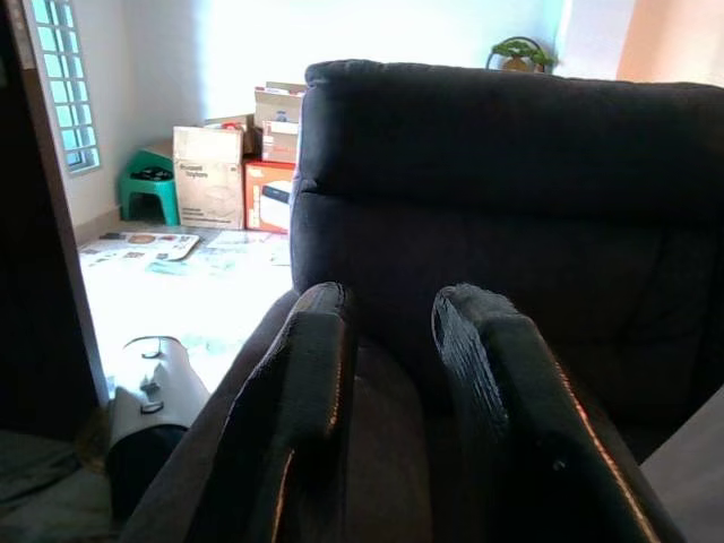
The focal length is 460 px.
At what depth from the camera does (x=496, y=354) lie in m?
0.066

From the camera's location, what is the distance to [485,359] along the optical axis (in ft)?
0.221

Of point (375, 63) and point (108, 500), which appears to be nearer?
point (375, 63)

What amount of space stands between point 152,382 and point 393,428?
0.662 metres

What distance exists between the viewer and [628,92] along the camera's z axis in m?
0.716

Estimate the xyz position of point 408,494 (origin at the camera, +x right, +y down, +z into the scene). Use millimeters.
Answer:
(49, 243, 488)

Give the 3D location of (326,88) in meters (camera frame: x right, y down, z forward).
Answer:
(-0.056, -0.275, 0.691)

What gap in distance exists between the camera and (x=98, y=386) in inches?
40.90

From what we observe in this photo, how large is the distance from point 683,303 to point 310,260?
62.2 centimetres

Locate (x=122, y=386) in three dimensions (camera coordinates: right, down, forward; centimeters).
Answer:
(-53.7, 26.0, 101.1)

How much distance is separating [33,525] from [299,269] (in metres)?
0.777

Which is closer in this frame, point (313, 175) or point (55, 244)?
point (313, 175)

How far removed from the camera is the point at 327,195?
2.346ft

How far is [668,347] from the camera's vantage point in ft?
2.476

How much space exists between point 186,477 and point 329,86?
555mm

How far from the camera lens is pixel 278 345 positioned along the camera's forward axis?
0.072 meters

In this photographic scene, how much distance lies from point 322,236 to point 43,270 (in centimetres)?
63.3

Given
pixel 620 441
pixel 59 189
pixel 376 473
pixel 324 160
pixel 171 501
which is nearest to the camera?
pixel 620 441

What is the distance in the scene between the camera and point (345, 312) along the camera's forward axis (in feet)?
0.263

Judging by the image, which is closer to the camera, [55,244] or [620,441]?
[620,441]

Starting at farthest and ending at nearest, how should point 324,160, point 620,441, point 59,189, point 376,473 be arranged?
point 59,189 → point 324,160 → point 376,473 → point 620,441

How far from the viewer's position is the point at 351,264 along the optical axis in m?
0.687

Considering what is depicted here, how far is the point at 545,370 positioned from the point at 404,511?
462 millimetres
